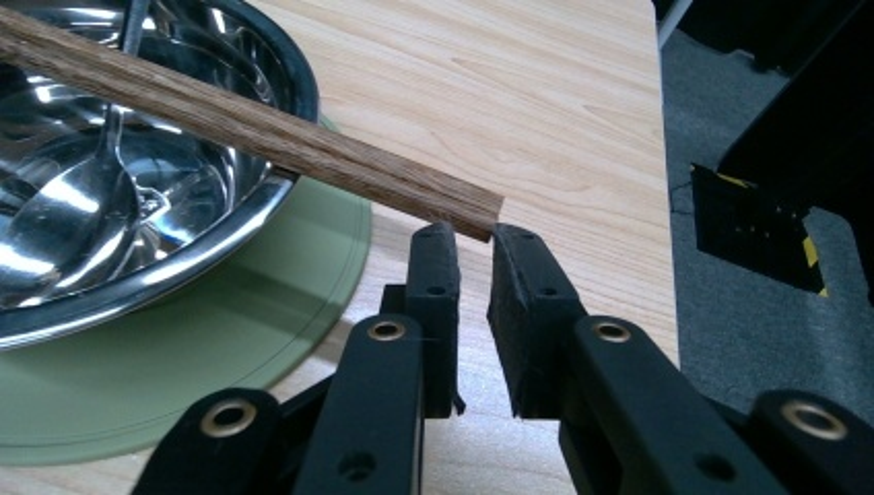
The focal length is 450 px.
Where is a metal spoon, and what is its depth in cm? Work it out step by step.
Location: (69, 236)
Edge pixels: (40, 191), (122, 260)
Apparent span = √((122 - 40)² + (260 - 191)²) = 107 px
Physical span ≈ 3.2 cm
Depth = focal length · physical span / apparent span = 450 · 3.2 / 107 = 13.5 cm
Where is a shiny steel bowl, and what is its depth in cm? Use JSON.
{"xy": [211, 194], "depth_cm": 15.7}
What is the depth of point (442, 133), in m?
0.210
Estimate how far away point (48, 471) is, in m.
0.112
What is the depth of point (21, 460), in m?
0.109
